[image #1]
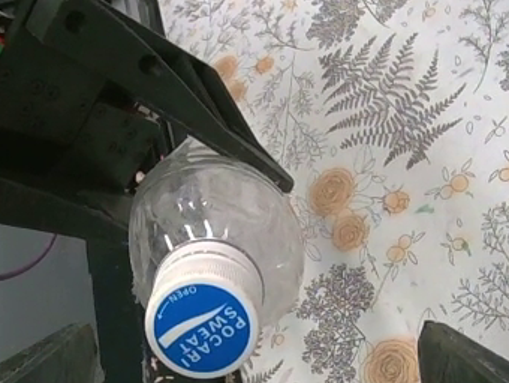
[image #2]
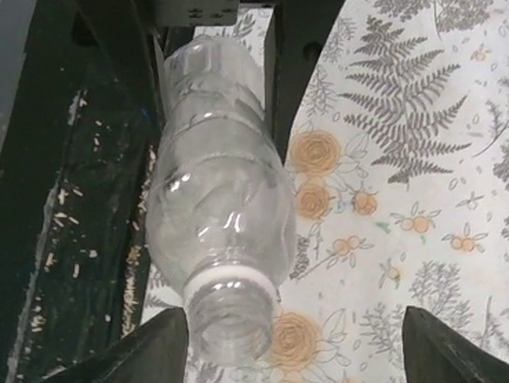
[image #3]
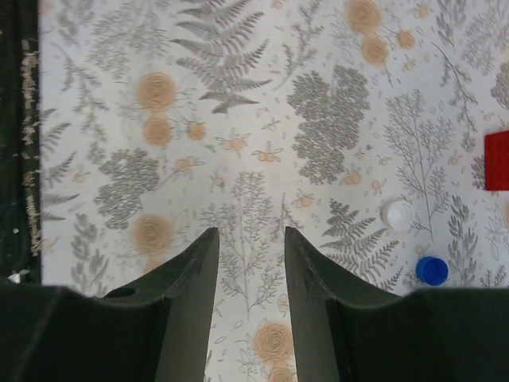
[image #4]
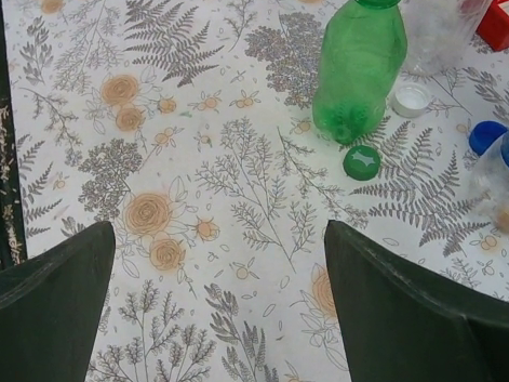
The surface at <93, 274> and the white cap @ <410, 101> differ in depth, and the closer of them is the surface at <93, 274>.
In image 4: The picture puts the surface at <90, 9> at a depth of 48.5 cm.
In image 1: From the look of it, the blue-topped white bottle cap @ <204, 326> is 14.3 cm from the camera.
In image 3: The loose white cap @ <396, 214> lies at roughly 32.6 cm from the camera.
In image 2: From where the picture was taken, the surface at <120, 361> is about 10.1 cm away.
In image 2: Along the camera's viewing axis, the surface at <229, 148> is 21.2 cm out.
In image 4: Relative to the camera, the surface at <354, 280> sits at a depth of 12.0 cm.
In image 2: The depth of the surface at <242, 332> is 16.1 cm.
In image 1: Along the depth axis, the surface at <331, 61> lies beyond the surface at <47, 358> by 39.8 cm.
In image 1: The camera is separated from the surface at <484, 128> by 39.1 cm.
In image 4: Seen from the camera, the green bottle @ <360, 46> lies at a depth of 28.9 cm.
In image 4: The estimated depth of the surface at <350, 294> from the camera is 12.3 cm.
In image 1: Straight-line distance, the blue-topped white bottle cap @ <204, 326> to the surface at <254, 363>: 28.7 cm.
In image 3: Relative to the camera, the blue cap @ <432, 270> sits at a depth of 33.4 cm.
